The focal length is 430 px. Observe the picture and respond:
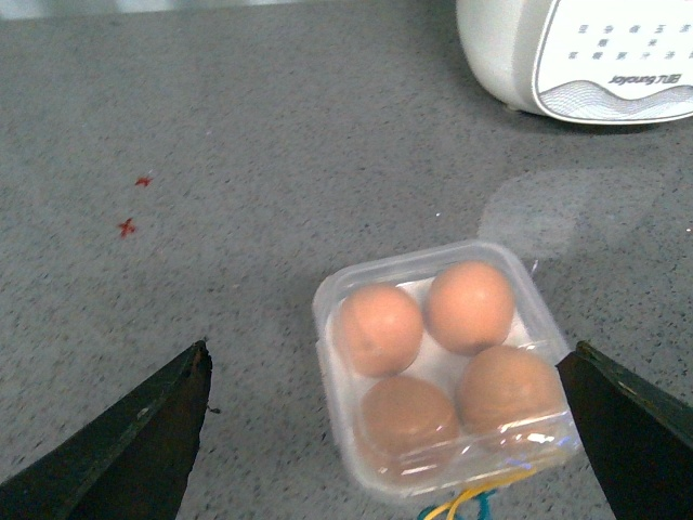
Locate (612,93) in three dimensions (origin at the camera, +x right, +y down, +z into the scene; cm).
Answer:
(18.9, -12.3, 30.4)

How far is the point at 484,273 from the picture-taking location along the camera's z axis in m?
0.195

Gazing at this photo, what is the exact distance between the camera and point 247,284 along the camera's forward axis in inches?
10.61

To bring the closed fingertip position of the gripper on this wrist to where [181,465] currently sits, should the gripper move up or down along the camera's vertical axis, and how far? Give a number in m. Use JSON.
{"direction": "down", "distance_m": 0.018}

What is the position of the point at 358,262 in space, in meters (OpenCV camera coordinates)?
(0.008, -0.003, 0.277)

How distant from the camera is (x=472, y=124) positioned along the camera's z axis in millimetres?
362

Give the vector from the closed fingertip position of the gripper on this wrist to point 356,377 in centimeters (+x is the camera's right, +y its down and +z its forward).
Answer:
(-0.4, 2.6, 8.5)

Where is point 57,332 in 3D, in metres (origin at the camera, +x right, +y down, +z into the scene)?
(-0.170, 0.039, 0.253)

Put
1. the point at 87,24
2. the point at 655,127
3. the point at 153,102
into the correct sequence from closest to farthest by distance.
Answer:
the point at 655,127 < the point at 153,102 < the point at 87,24

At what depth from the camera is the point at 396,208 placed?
12.00 inches

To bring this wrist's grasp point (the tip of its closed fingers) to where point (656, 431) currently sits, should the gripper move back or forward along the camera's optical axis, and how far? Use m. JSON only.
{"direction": "back", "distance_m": 0.028}

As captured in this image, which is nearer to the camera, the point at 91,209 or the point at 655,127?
the point at 91,209

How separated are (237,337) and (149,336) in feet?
0.169

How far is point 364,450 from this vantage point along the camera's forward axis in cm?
16.9

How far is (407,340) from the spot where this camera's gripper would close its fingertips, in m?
0.088

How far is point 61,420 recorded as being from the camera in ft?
0.727

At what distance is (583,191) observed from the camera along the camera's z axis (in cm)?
31.2

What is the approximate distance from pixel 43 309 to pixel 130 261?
0.057 metres

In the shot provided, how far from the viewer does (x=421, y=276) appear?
0.207 meters

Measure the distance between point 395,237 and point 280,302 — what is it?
88 millimetres

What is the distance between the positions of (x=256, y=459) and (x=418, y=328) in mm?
101

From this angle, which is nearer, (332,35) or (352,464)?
(352,464)

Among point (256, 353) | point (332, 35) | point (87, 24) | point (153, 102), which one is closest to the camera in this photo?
point (256, 353)

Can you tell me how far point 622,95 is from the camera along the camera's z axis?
30.4 cm

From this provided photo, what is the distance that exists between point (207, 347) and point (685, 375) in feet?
0.856

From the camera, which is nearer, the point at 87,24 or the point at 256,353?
the point at 256,353

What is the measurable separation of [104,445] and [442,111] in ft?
1.209
